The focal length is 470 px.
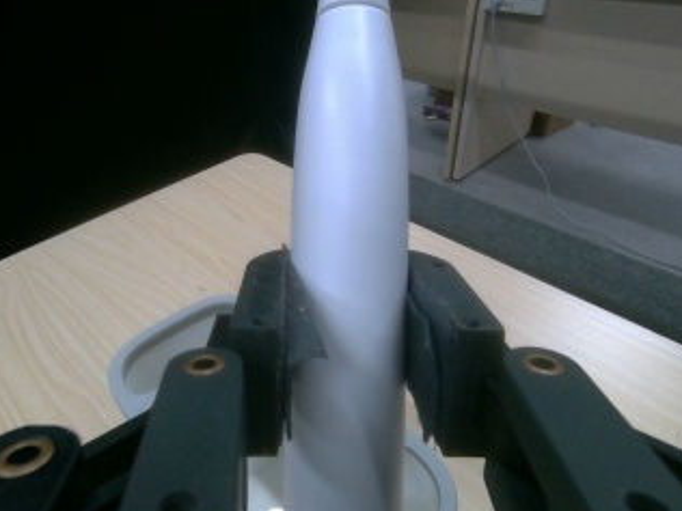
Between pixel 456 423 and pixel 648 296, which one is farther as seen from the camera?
pixel 648 296

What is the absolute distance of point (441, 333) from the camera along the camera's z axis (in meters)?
0.08

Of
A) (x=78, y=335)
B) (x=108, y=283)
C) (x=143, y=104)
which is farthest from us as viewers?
(x=143, y=104)

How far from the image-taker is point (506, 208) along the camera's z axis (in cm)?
179.8

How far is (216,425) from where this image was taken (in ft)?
0.18

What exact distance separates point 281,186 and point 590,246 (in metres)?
1.44

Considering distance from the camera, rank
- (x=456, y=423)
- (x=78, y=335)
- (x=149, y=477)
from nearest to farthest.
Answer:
(x=149, y=477)
(x=456, y=423)
(x=78, y=335)

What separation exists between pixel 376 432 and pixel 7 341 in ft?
1.25

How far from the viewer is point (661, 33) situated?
1.31 metres

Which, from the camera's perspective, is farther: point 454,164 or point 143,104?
point 454,164

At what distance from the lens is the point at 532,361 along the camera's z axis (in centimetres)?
7.4

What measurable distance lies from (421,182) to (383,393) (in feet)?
6.33

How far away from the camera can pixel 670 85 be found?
1.36 meters

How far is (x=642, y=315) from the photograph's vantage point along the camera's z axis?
145.1 centimetres

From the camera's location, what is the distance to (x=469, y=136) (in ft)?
5.94

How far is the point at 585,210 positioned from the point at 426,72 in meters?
0.79

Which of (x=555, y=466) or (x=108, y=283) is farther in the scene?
(x=108, y=283)

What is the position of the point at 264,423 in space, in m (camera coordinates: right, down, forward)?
(-0.012, 0.026, 0.072)

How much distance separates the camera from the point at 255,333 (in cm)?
7.0

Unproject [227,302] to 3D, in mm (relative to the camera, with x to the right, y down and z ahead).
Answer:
(-58, 24, 234)

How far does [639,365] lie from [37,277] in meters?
0.51

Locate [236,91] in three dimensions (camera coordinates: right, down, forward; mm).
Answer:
(-218, -340, 955)

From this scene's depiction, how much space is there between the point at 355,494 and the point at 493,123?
1.98 metres
